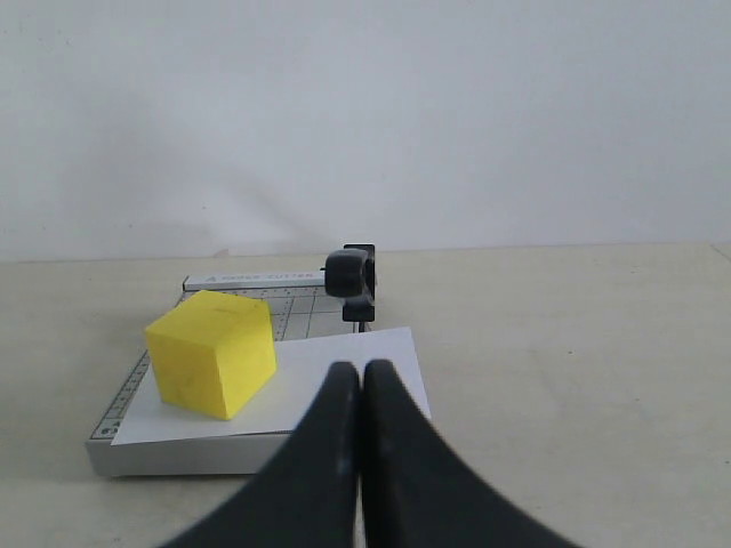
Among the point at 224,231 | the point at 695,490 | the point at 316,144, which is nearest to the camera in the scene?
the point at 695,490

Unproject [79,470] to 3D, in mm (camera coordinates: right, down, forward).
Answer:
(-202, 156, 403)

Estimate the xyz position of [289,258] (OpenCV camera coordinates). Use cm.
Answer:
(-9.3, 1.0, 69.8)

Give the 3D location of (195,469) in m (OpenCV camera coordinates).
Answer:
(-0.113, 0.148, 0.383)

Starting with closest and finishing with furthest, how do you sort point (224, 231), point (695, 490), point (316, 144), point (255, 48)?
point (695, 490)
point (255, 48)
point (316, 144)
point (224, 231)

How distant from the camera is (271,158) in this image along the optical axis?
2.151 ft

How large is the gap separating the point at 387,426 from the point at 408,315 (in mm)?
474

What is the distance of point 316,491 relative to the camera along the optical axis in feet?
0.23

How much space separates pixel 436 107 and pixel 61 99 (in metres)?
0.42

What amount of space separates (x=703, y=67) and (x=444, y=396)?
438 mm

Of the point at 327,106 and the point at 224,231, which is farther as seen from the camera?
the point at 224,231

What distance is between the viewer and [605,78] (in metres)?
0.59

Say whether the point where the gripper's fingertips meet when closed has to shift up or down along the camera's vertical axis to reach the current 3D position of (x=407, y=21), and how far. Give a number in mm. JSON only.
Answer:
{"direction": "up", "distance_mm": 268}

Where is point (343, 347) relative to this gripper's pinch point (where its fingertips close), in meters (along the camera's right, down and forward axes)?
(-0.016, 0.046, 0.332)

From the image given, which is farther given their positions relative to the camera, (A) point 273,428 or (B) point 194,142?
(B) point 194,142

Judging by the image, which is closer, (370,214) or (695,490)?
(695,490)

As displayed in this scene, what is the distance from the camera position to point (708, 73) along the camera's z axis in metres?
0.59

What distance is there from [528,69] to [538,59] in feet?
0.04

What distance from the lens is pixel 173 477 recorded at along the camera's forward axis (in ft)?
1.28

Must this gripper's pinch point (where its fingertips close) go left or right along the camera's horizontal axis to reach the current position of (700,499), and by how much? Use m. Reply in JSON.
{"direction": "right", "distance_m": 0.208}

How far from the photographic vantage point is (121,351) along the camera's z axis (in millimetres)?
536

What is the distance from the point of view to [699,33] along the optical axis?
0.57 meters

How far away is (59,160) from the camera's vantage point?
673mm

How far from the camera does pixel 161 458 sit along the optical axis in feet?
1.25

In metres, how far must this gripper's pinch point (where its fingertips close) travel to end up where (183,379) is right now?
0.30

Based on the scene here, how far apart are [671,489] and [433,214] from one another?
388 mm

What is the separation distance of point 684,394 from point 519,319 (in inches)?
5.95
